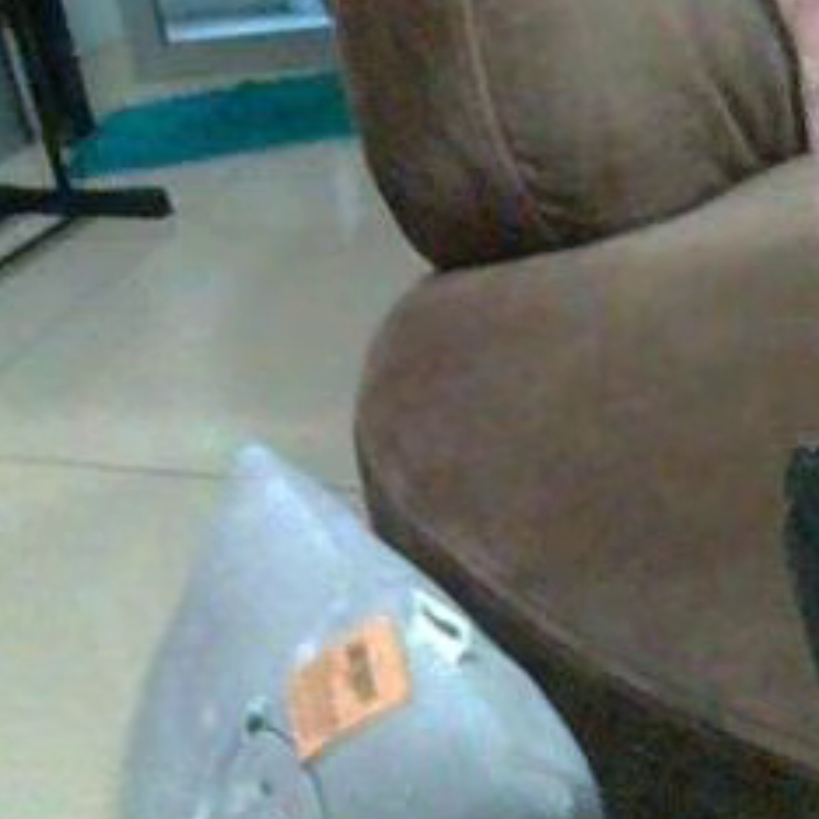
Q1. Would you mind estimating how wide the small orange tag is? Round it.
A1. 5cm

